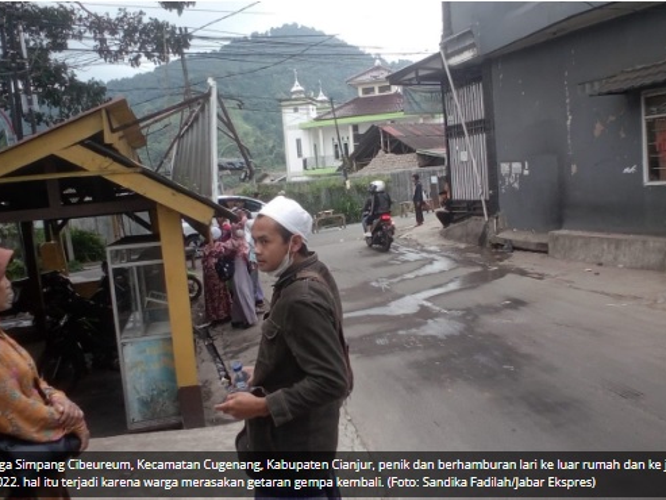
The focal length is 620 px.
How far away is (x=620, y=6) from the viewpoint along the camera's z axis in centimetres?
906

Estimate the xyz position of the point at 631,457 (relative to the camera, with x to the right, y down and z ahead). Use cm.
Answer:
(187, 130, 383)

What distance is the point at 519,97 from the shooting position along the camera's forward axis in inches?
494

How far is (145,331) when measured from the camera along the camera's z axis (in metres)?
5.64

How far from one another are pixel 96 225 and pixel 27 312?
1424cm

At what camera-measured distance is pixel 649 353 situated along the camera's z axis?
574cm

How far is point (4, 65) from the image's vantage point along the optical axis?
48.0ft

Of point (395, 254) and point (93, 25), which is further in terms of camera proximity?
point (93, 25)

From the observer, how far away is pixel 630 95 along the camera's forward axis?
988 cm

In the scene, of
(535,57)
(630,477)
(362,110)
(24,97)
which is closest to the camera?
(630,477)

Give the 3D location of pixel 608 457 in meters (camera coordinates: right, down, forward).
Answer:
(1.74, 1.31, 3.87)

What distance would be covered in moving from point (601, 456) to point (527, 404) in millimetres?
946

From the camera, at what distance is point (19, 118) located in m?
14.1

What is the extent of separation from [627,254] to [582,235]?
1097 mm

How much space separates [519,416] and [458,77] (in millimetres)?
11487

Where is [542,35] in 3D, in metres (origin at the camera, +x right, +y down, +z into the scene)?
(3.73, -3.82, 10.92)

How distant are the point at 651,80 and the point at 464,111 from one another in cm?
642

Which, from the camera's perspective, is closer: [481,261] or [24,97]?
[481,261]

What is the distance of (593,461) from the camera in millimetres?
3825

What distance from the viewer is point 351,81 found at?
49418 millimetres

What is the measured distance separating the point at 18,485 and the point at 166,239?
9.91 ft

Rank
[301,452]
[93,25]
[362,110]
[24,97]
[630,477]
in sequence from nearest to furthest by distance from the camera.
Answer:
1. [301,452]
2. [630,477]
3. [24,97]
4. [93,25]
5. [362,110]

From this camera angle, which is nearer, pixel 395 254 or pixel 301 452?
pixel 301 452
